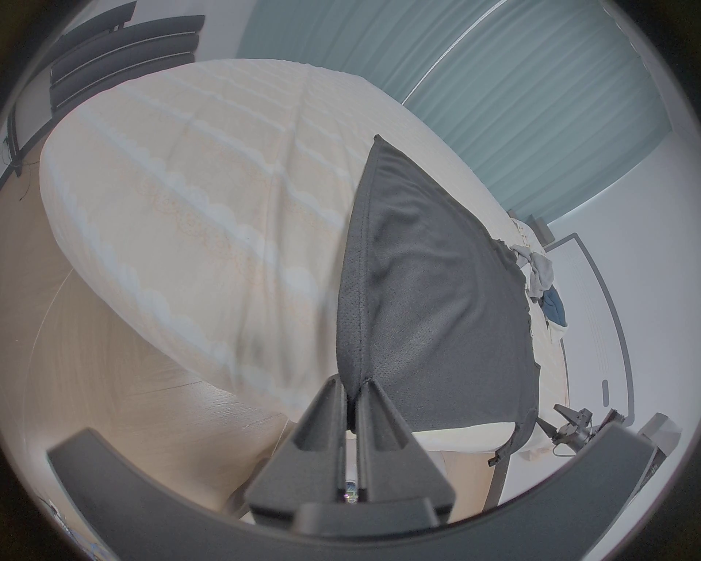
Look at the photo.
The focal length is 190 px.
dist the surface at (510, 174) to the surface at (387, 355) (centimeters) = 186.9
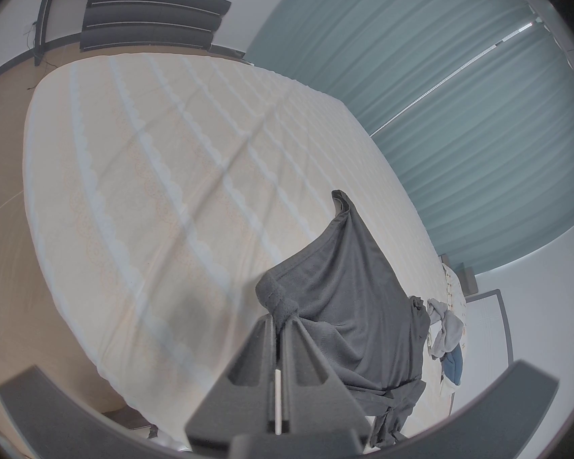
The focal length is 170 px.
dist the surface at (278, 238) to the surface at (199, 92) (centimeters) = 28.8
